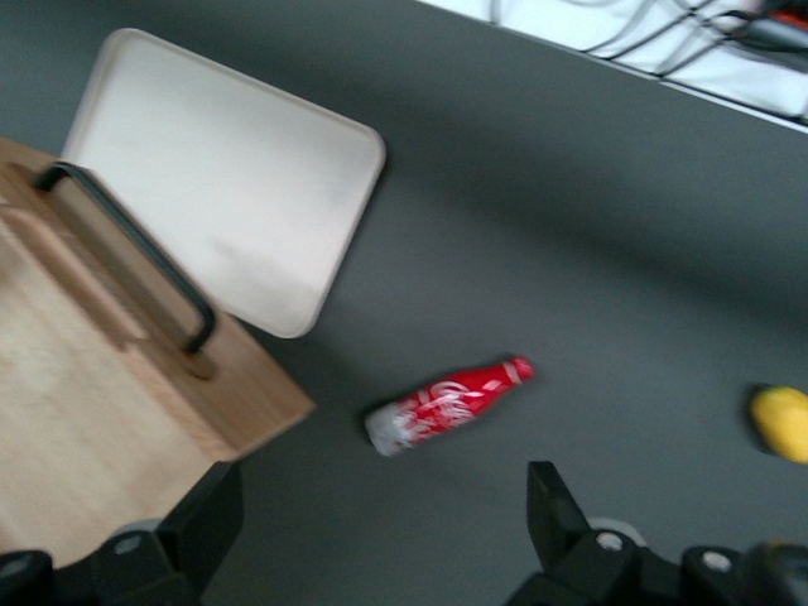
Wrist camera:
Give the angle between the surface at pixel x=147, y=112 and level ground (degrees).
1 degree.
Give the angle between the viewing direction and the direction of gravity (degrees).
8 degrees.
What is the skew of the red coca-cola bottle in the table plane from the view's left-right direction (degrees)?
26 degrees.
